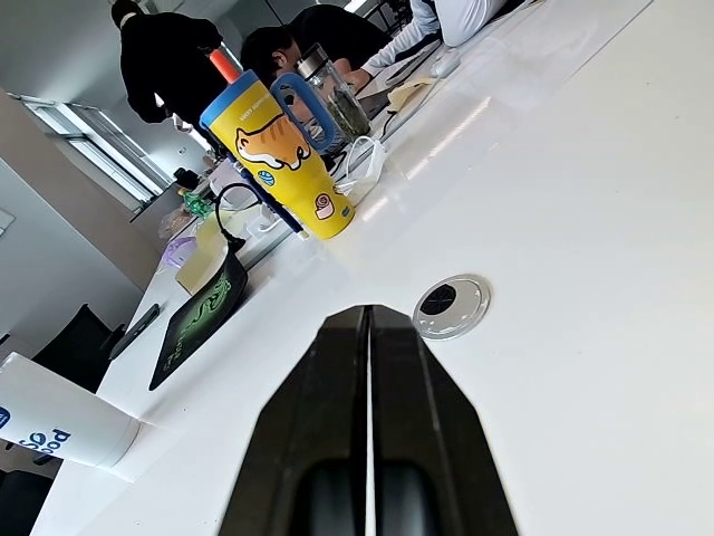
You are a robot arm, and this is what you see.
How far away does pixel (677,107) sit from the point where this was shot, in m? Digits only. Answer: 0.231
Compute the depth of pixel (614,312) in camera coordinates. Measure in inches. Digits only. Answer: 6.7
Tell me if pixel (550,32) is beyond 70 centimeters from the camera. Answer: No.
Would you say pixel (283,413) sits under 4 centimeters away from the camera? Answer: No.
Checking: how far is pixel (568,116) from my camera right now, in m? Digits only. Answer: 0.306
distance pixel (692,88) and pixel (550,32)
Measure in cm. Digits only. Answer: 31.2
